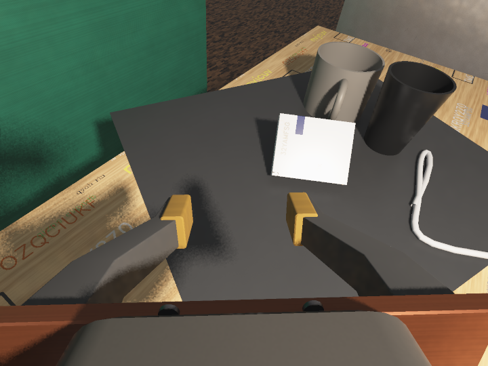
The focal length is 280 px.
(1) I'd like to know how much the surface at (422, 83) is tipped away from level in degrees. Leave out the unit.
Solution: 83
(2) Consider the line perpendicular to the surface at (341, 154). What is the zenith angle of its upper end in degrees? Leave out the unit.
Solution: 43
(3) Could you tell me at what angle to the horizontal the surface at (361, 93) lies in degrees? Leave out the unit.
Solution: 90
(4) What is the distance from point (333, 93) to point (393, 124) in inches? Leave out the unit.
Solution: 3
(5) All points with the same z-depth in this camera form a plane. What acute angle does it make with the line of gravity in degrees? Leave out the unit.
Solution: 49
